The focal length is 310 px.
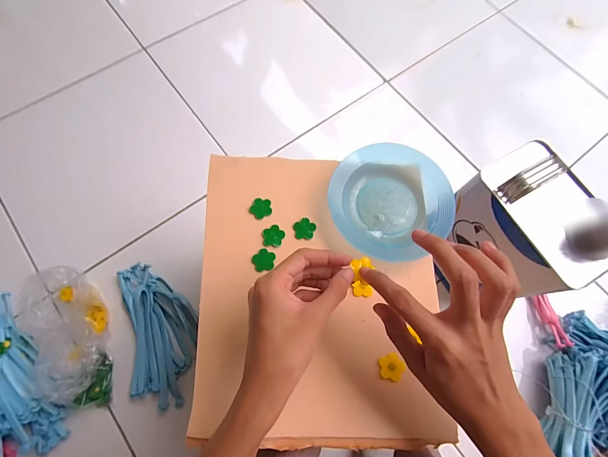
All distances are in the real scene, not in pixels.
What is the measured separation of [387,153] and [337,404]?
0.851 ft

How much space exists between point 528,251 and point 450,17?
0.696 meters

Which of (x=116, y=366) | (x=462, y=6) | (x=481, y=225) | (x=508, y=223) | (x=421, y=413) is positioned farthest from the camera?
(x=462, y=6)

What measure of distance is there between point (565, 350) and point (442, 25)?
2.489ft

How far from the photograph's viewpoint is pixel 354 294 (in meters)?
0.313

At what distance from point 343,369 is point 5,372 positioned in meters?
0.494

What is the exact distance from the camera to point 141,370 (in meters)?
0.485

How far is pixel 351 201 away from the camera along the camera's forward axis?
0.338m

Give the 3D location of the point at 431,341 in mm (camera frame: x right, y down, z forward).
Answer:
(88, 78, 212)

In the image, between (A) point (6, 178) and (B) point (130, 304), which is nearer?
(B) point (130, 304)

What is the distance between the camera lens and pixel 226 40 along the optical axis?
744 millimetres

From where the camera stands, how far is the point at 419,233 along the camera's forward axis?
0.742 feet

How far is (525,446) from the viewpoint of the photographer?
0.212 meters

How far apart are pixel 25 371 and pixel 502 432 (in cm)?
61.1

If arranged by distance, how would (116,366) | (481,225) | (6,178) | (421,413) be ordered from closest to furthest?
(421,413) → (481,225) → (116,366) → (6,178)

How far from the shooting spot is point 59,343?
0.474 meters

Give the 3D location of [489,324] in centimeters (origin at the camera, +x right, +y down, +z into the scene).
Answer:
(12.8, 6.6, 21.4)

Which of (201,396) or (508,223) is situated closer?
(201,396)

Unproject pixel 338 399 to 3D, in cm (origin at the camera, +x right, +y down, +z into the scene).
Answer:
(3.1, 15.6, 28.2)

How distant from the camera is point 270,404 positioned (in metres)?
0.208

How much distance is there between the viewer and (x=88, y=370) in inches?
17.76

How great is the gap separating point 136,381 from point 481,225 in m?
0.553

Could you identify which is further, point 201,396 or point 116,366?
point 116,366
